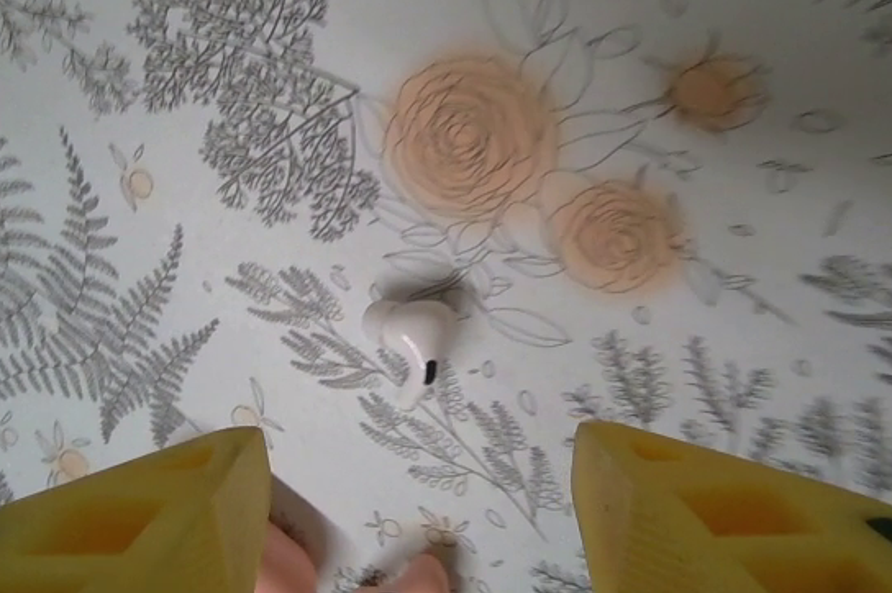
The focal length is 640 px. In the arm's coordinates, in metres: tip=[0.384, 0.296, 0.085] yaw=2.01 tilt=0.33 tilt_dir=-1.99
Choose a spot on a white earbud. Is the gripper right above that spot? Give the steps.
White earbud: at (414, 331)
Going straight down, the gripper lands at: (478, 296)
Error right in the image ≈ -0.015 m
Error up in the image ≈ -0.005 m
Image right, in the arm's axes = (cos(yaw), sin(yaw)) = (cos(2.01), sin(2.01)) = (-0.425, 0.905)
Image up, in the arm's axes = (-sin(yaw), cos(yaw)) = (-0.905, -0.425)
Move = error right × image right + error up × image up = -0.015 × (-0.425, 0.905) + (-0.005) × (-0.905, -0.425) = (0.011, -0.011) m
Goal = tip + move = (0.384, 0.296) + (0.011, -0.011) = (0.395, 0.285) m
Distance to move = √(0.011² + (-0.011)²) = 0.016 m
Lined up (within 0.02 m)? 0.016 < 0.02, so yes
